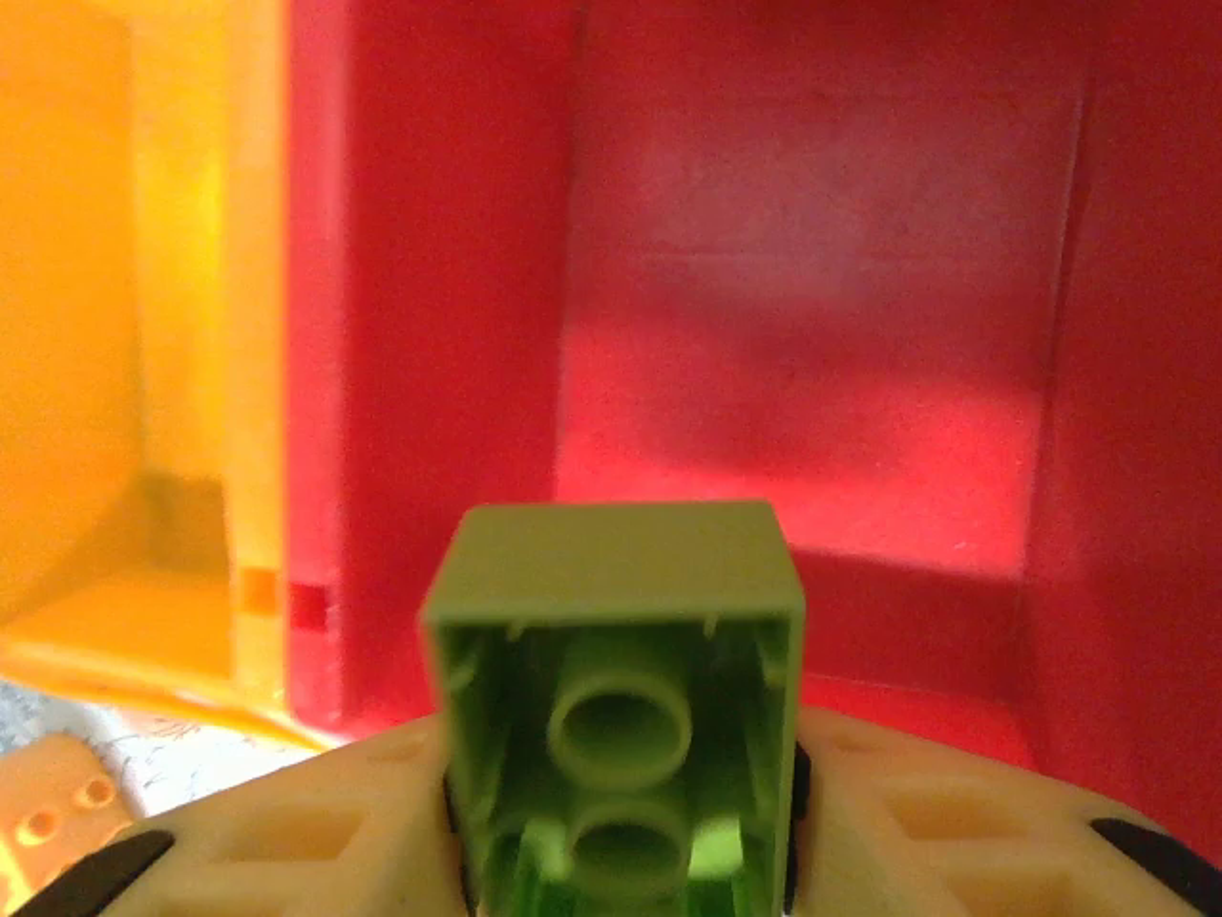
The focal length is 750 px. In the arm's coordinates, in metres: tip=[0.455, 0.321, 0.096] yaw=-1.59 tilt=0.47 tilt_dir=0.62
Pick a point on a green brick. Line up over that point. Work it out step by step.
Green brick: at (617, 644)
Where the gripper would land: (626, 742)
Error right in the picture ≈ 0.006 m
Error up in the picture ≈ 0.019 m
Picture right, in the arm's axes = (cos(yaw), sin(yaw)) = (cos(-1.59), sin(-1.59)) = (-0.019, -1.000)
Picture up, in the arm's axes = (-sin(yaw), cos(yaw)) = (1.000, -0.019)
Move = error right × picture right + error up × picture up = 0.006 × (-0.019, -1.000) + 0.019 × (1.000, -0.019) = (0.019, -0.006) m
Goal = tip + move = (0.455, 0.321) + (0.019, -0.006) = (0.474, 0.315) m
Length of the move = √(0.019² + (-0.006)²) = 0.01992 m
Lined up before the move (within 0.02 m)? 0.01992 < 0.02, so yes
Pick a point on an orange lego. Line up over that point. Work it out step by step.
Orange lego: at (62, 803)
Where the gripper would land: (626, 742)
Error right in the picture ≈ -0.182 m
Error up in the picture ≈ -0.066 m
Picture right, in the arm's axes = (cos(yaw), sin(yaw)) = (cos(-1.59), sin(-1.59)) = (-0.019, -1.000)
Picture up, in the arm's axes = (-sin(yaw), cos(yaw)) = (1.000, -0.019)
Move = error right × picture right + error up × picture up = -0.182 × (-0.019, -1.000) + (-0.066) × (1.000, -0.019) = (-0.063, 0.183) m
Goal = tip + move = (0.455, 0.321) + (-0.063, 0.183) = (0.392, 0.504) m
Length of the move = √((-0.063)² + 0.183²) = 0.194 m
Lined up before the move (within 0.02 m)? 0.194 ≥ 0.02, so no
